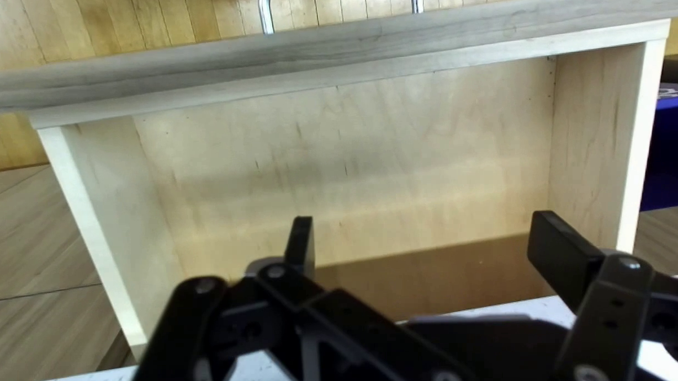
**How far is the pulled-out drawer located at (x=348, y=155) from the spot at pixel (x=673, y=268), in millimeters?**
Roughly 282 mm

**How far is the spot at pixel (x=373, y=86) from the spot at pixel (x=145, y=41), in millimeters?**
Roughly 818 mm

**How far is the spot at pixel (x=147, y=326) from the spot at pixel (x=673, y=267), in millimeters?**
Roughly 415 mm

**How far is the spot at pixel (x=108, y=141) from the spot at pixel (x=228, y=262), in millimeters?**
Roughly 149 mm

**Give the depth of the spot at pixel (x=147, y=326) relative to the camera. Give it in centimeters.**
Roughly 29.4 cm

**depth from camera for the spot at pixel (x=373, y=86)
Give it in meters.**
Roughly 0.320 m

